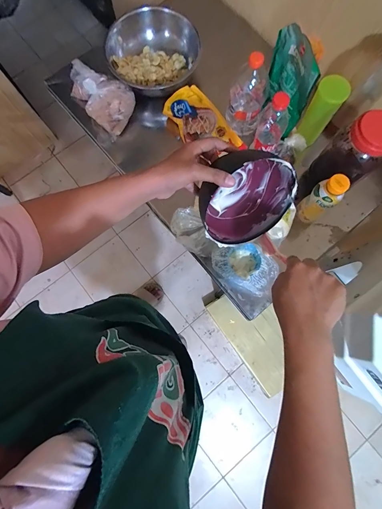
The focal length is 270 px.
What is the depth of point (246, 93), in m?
0.633
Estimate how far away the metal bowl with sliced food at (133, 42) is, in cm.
76.3
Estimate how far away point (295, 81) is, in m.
0.608
